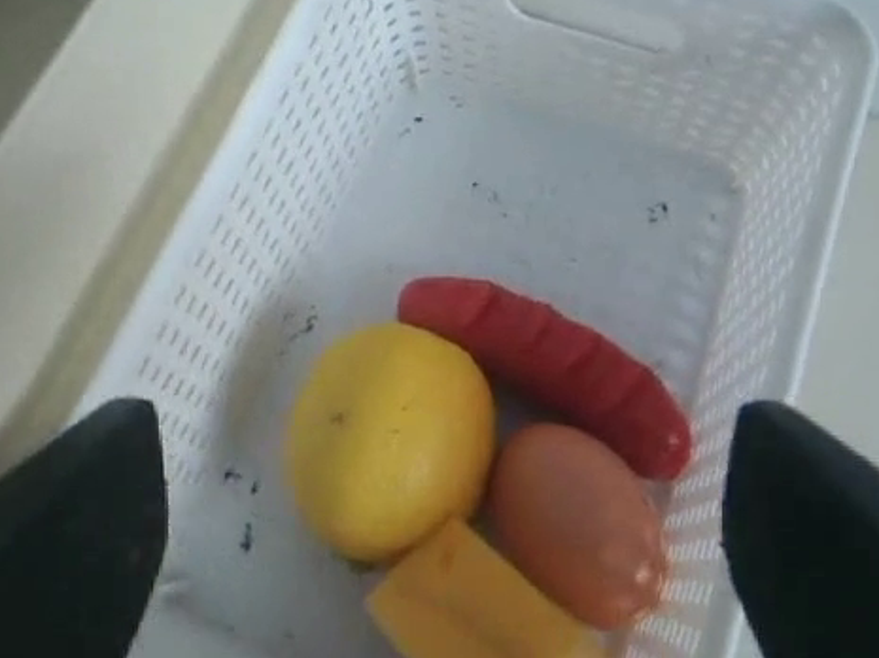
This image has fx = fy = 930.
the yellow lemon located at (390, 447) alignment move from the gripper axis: Left by 1.3cm; down by 6.4cm
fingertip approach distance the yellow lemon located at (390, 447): 9.6cm
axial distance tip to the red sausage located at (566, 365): 13.1cm
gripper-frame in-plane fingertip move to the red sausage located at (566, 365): Right by 3.5cm; down by 6.2cm
